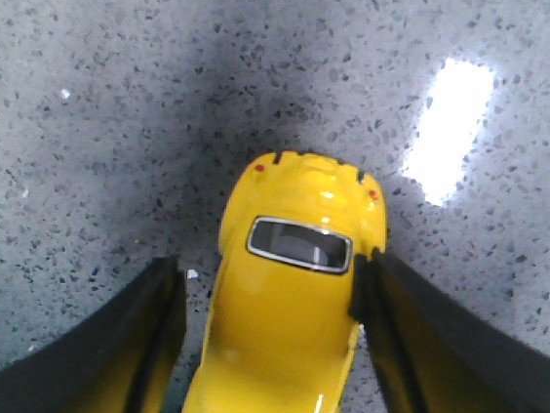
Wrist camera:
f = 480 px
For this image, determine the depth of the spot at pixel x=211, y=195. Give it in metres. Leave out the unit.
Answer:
0.155
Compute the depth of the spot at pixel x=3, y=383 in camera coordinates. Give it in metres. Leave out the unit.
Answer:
0.069
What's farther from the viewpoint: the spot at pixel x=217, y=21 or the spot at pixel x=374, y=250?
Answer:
spot at pixel x=217, y=21
